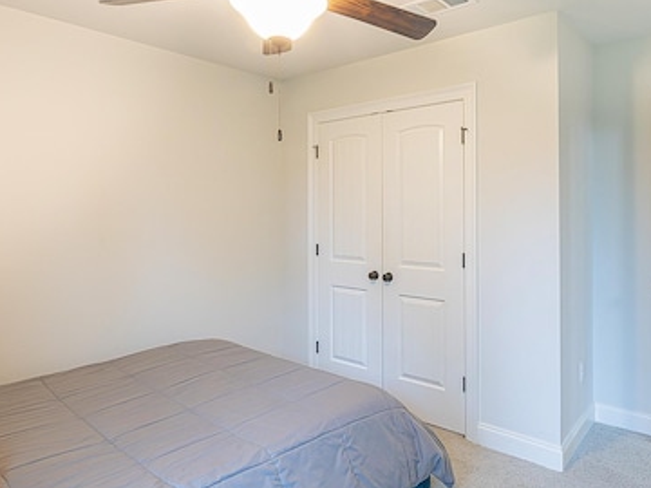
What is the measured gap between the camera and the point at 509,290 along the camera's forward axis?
2.72 m

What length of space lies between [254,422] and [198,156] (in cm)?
211

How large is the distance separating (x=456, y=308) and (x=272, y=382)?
133 centimetres

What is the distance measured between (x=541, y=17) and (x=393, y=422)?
7.06 feet

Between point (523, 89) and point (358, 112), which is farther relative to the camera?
point (358, 112)

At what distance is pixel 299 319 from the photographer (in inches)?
153

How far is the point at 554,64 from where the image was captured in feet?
8.13

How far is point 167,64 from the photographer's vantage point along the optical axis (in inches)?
126

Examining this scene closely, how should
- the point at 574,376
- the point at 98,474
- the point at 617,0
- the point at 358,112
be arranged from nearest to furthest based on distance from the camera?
the point at 98,474
the point at 617,0
the point at 574,376
the point at 358,112

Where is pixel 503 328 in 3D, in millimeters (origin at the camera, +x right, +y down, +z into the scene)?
(1021, 476, 2751)

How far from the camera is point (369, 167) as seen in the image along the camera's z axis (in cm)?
336

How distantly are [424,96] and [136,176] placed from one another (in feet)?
6.00

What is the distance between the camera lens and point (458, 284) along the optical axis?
9.68 feet

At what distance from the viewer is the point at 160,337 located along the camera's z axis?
3227mm

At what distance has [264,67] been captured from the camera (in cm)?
356

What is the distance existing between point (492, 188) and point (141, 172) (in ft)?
6.92

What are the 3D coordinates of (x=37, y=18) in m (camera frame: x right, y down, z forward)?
(-1.50, -1.18, 2.68)

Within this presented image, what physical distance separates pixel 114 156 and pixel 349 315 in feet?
6.05

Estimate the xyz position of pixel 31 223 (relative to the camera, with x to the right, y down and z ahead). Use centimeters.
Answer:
(-153, -11, 271)

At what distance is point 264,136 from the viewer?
3801mm

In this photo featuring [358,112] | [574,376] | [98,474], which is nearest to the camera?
[98,474]

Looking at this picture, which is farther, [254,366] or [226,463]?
[254,366]

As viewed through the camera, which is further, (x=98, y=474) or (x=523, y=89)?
(x=523, y=89)
